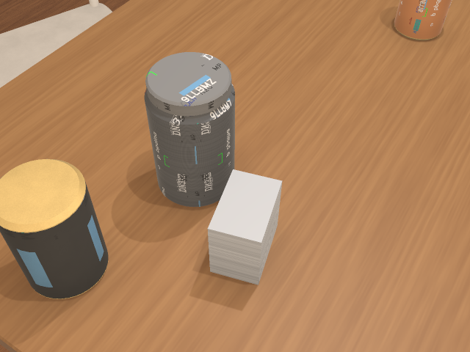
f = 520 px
depth to the can at x=52, y=227:
39.0 centimeters
point x=188, y=68 z-depth:
46.3 centimeters
sensor-to-jar at x=192, y=126 distance:
44.6 centimeters
camera range to the block at x=244, y=226:
43.6 centimeters
point x=240, y=192 camera depth:
46.1 centimeters
shallower of point x=91, y=23 and point x=76, y=169:
Point x=76, y=169
point x=178, y=187 z distance from camera:
50.9 centimeters
